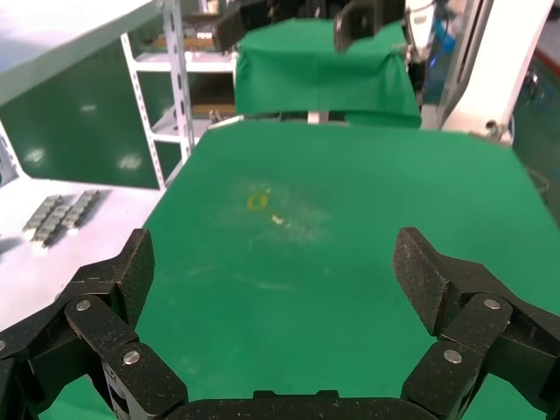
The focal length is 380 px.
Comparing the spot at pixel (200, 280) and the spot at pixel (430, 169), the smaller distance from the camera belongs to the spot at pixel (200, 280).
The distance between the lens and the spot at pixel (443, 142) is 76.6 cm.
The distance from the spot at pixel (200, 280) to the spot at pixel (164, 131) is 142.5 cm.
